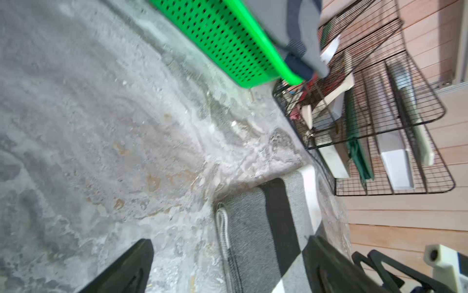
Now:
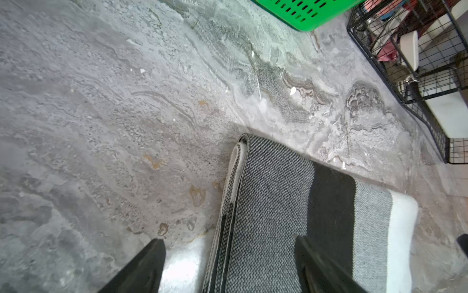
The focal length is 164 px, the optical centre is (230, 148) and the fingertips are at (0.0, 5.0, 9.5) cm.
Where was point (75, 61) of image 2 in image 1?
[72, 62]
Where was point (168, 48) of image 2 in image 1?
[146, 73]
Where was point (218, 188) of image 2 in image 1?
[170, 180]
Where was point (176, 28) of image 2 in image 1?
[155, 62]
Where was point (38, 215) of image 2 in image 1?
[6, 171]
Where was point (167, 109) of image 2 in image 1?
[139, 113]
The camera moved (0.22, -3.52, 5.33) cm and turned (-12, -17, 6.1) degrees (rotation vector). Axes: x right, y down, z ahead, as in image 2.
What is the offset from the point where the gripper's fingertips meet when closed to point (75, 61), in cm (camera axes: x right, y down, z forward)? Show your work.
In image 1: (72, 62)
Lens distortion: small
With the camera's turn undone = (72, 62) rotated by (12, 17, -6.1) degrees = (127, 52)
Shift in x = 127 - 75 = 52 px
Pixels from centre = 127 - 230 = -103 px
Depth = (focal length × move right - pixels from centre × move ahead) / shift = (164 × 0.22 - (-103) × 5.33) / 52 = (36.08 - (-548.99)) / 52 = 585.07 / 52 = 11.3 cm
Right of the camera ≈ -10.7 cm
Down from the camera ≈ -5.7 cm
Offset = (right, down, depth) - fingertips = (-10.7, -5.7, 11.3) - (0.0, 5.0, 9.5) = (-10.7, -10.7, 1.8) cm
If I closed now, would that point be between the fingertips? no
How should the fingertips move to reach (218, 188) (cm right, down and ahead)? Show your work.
In image 1: (170, 180)
Lens distortion: small
With the camera's turn undone = (170, 180) rotated by (12, 17, -6.1) degrees = (223, 147)
Shift in y = 147 - 188 = -41 px
Pixels from centre = 147 - 148 = -1 px
Depth = (focal length × move down - pixels from centre × move ahead) / shift = (164 × (-3.52) - (-1) × 5.33) / (-41) = (-577.28 - (-5.33)) / (-41) = -571.95 / (-41) = 14.0 cm
Right of the camera ≈ -1.0 cm
Down from the camera ≈ 3.1 cm
Offset = (right, down, depth) - fingertips = (-1.0, 3.1, 14.0) - (0.0, 5.0, 9.5) = (-1.0, -1.9, 4.5) cm
If I closed now, would that point be between the fingertips? no
